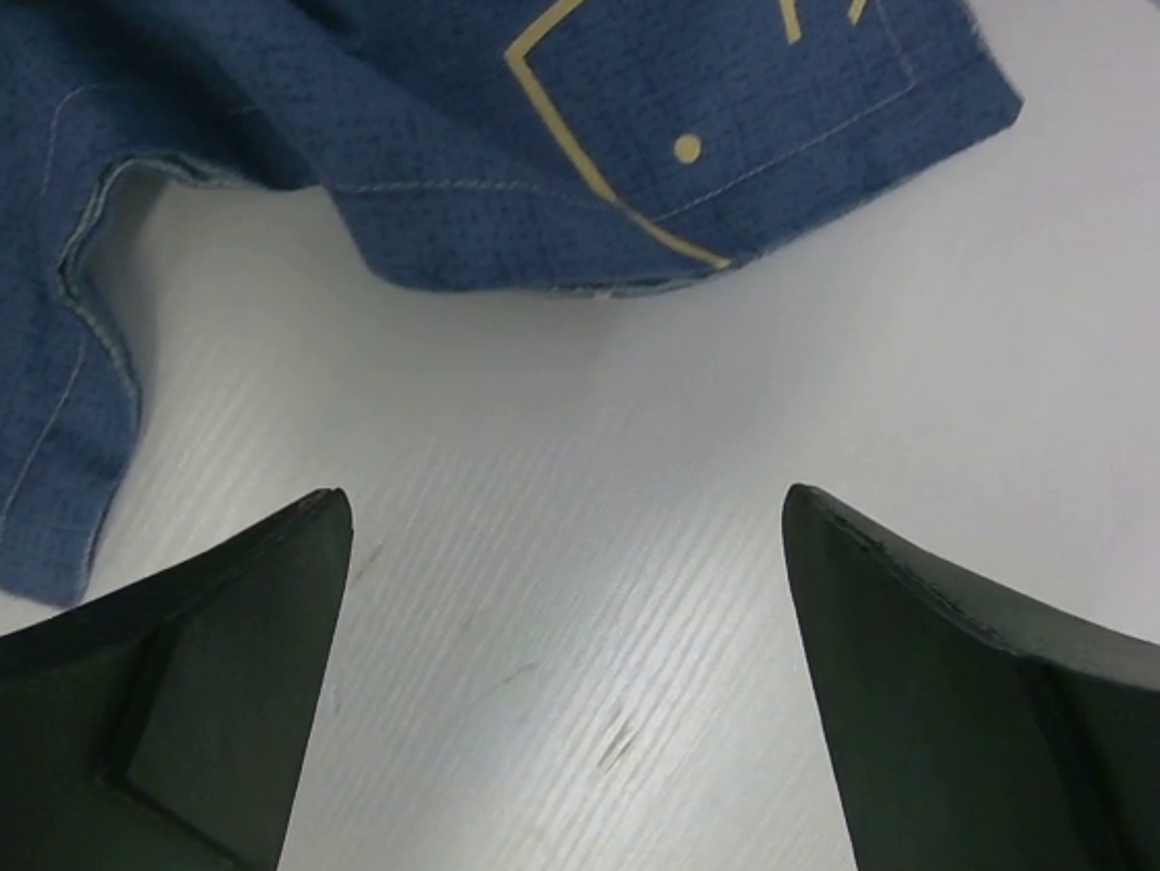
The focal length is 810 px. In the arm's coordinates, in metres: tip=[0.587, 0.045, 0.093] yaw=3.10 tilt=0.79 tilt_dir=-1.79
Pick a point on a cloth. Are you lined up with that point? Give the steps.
Cloth: at (536, 98)
Where the gripper would land, going straight down: (525, 456)
Offset right in the picture ≈ 0.002 m
Offset up in the picture ≈ 0.089 m
Picture right, in the arm's axes = (cos(yaw), sin(yaw)) = (cos(3.10), sin(3.10)) = (-0.999, 0.042)
Picture up, in the arm's axes = (-sin(yaw), cos(yaw)) = (-0.042, -0.999)
Move = offset right × picture right + offset up × picture up = 0.002 × (-0.999, 0.042) + 0.089 × (-0.042, -0.999) = (-0.006, -0.089) m
Goal = tip + move = (0.587, 0.045) + (-0.006, -0.089) = (0.581, -0.044) m
Distance to move = √((-0.006)² + (-0.089)²) = 0.089 m
Lined up (within 0.02 m)? 0.089 ≥ 0.02, so no
